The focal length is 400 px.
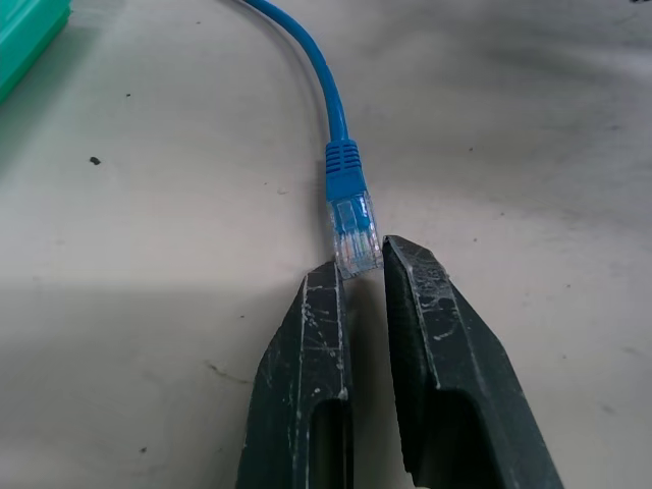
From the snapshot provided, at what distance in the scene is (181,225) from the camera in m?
0.109

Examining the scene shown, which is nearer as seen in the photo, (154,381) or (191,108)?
(154,381)

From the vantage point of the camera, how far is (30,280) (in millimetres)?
100

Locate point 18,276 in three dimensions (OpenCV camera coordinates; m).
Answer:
(-0.077, 0.008, 0.100)

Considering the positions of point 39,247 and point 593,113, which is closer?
point 39,247

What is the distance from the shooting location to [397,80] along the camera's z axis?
0.144 meters

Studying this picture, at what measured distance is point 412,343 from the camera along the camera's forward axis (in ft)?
0.221

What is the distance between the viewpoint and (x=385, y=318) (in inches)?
3.92

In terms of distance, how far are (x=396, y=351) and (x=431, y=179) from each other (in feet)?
0.209

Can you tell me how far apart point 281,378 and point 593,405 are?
2.91 inches

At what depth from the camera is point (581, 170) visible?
12.7 cm

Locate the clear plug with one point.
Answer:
[354,237]

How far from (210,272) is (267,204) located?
2.6 centimetres

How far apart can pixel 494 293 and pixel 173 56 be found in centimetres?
13.5

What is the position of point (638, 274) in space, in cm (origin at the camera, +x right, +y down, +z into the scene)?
(8.5, 0.8, 10.8)

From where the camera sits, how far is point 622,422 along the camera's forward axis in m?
0.088

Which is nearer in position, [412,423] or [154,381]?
[412,423]

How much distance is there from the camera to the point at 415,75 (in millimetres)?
146
